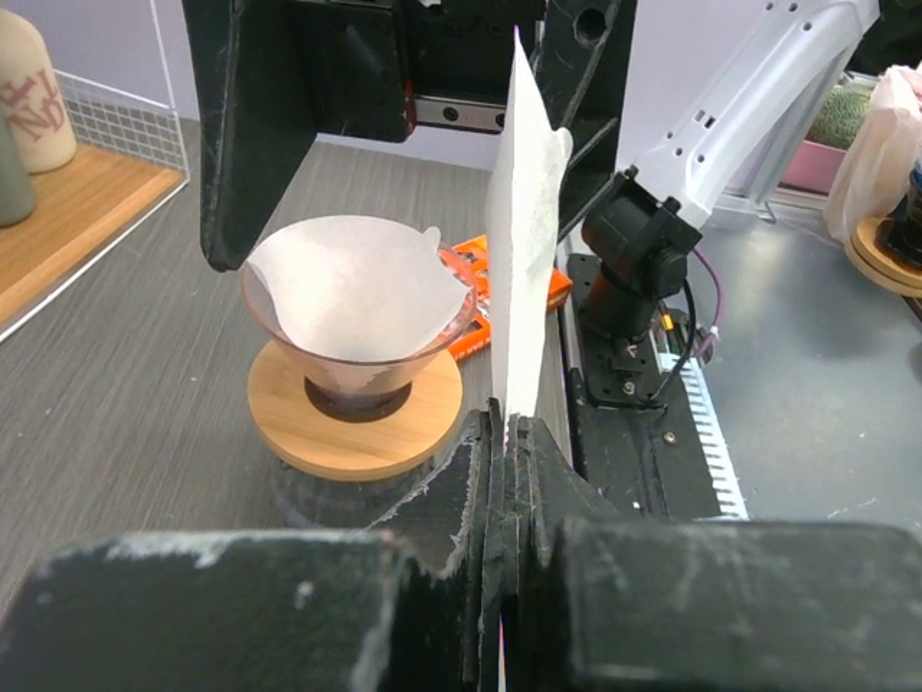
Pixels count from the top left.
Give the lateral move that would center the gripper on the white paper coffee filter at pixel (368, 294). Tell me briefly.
Maybe 70 mm left.
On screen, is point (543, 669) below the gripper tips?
Yes.
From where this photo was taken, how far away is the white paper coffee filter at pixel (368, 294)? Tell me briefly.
Roughly 304 mm.
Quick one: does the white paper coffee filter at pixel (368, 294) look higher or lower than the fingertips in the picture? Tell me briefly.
The white paper coffee filter at pixel (368, 294) is higher in the picture.
